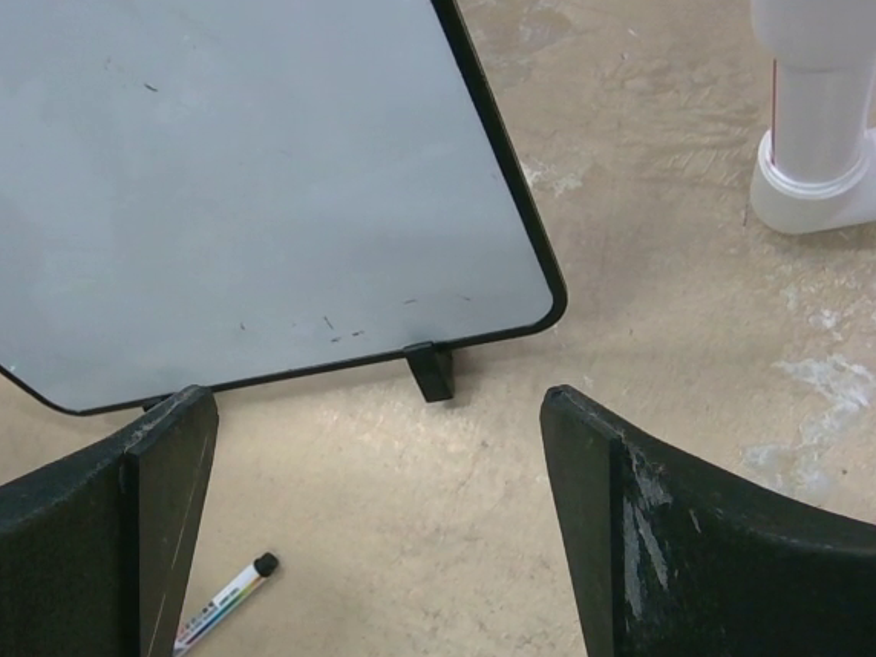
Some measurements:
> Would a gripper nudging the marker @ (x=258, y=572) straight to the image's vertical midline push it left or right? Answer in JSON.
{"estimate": "right"}
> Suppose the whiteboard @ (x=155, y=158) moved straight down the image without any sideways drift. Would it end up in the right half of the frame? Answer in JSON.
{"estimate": "no"}
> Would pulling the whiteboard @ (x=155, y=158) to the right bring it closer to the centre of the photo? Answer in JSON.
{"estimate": "yes"}
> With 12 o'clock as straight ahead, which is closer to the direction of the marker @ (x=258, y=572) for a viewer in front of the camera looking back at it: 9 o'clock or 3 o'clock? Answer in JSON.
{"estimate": "3 o'clock"}
